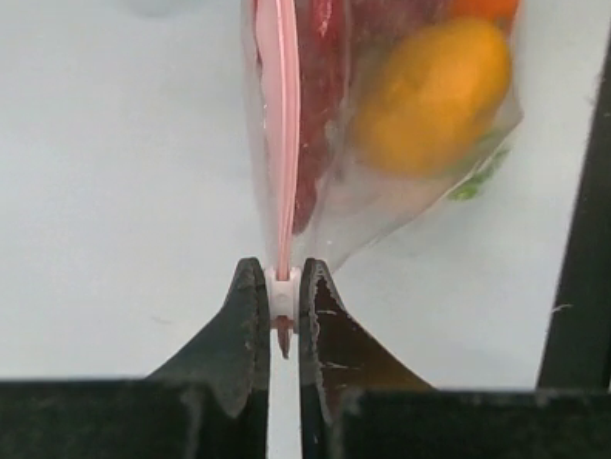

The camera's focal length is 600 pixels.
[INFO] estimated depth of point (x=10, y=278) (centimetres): 63.9
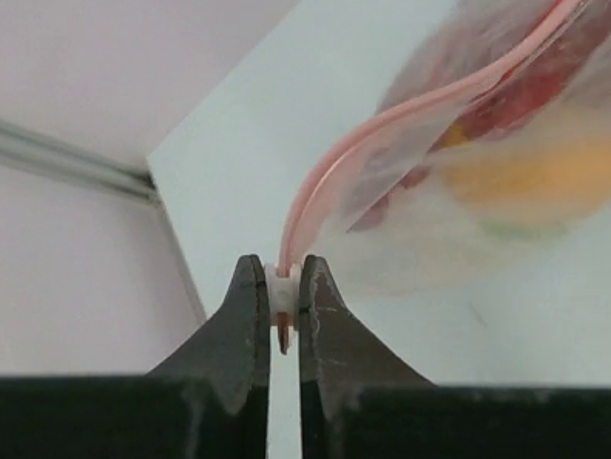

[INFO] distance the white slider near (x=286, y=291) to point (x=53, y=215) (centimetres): 56.2
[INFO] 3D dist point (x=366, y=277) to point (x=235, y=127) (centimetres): 24.9
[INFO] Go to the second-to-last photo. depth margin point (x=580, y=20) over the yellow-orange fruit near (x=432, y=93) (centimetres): 9.7
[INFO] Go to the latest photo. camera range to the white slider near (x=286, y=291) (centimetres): 12.4
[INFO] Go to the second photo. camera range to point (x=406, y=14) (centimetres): 57.2
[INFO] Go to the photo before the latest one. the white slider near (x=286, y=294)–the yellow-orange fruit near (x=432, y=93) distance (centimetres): 18.4
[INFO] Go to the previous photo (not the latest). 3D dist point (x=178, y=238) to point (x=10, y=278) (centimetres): 23.5
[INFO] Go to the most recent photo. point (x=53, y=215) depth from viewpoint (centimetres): 62.2
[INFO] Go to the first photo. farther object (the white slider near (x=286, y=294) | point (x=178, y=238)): point (x=178, y=238)
